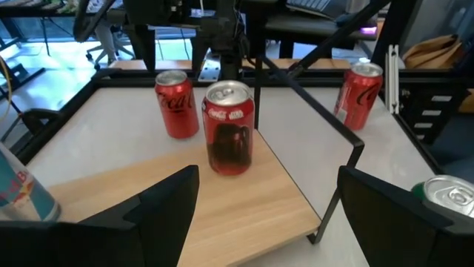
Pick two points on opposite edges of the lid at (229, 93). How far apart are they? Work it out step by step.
Physical span ≈ 5.2 cm
Endpoints: (206, 93), (249, 93)
Span in pixels = 249 - 206 = 43 px
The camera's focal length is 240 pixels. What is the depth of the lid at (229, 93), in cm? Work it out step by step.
Depth = focal length * physical span / span in pixels = 240 * 5.2 / 43 = 29.0 cm
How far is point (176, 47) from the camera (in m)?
2.530
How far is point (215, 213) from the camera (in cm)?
29.5
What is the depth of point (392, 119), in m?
0.509
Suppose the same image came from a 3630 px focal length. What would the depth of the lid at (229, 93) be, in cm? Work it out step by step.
Depth = focal length * physical span / span in pixels = 3630 * 5.2 / 43 = 439.0 cm
